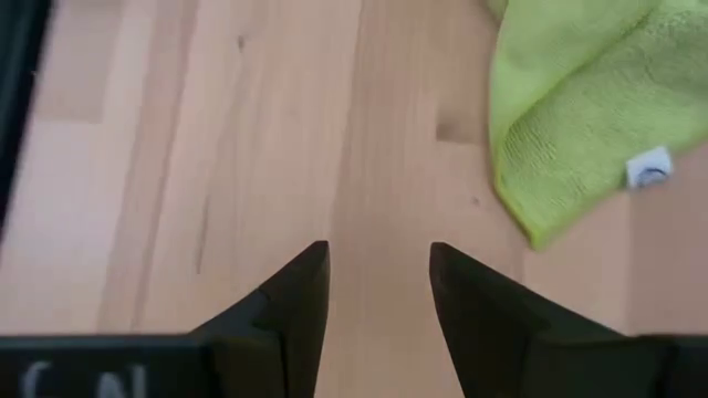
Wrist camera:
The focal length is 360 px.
What's the small white tag's width?
=> 0.8 inches
Tell me how far it is between the small white tag at (649, 166) and the lime green towel at (599, 95).
=> 1.6 inches
